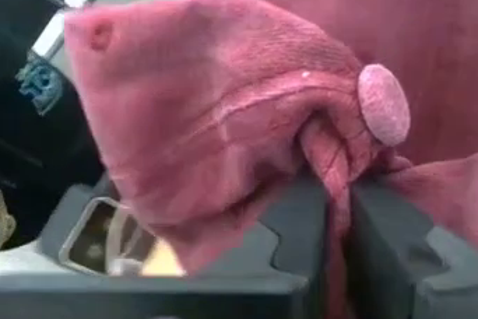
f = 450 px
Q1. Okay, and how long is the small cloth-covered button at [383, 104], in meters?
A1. roughly 0.019 meters

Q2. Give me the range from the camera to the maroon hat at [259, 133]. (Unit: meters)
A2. roughly 0.106 meters

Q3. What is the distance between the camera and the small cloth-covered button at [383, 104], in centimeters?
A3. roughly 10.1 centimeters

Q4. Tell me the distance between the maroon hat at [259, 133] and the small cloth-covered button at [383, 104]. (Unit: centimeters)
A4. roughly 2.9 centimeters

